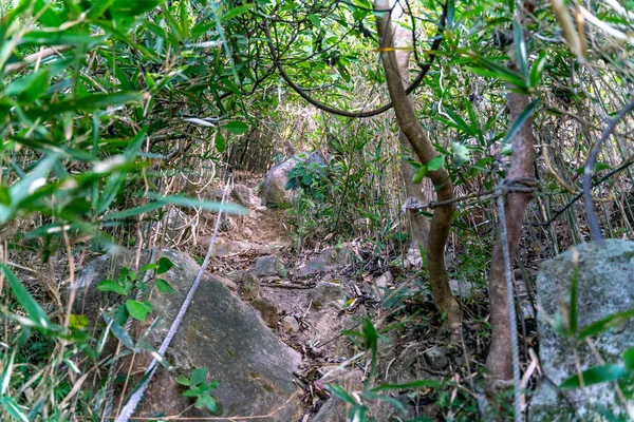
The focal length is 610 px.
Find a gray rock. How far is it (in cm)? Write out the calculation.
Pixel: (328, 261)
Edges: (296, 273), (353, 251)
Size in pixels = √((353 - 296)² + (273 - 251)²) = 61 px
Actual size ≈ 41.0 cm
Distance = focal length × actual size / size in pixels = 610 × 41.0 / 61 = 410.0 cm
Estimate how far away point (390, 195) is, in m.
3.729
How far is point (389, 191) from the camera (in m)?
3.729
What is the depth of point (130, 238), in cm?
262.4
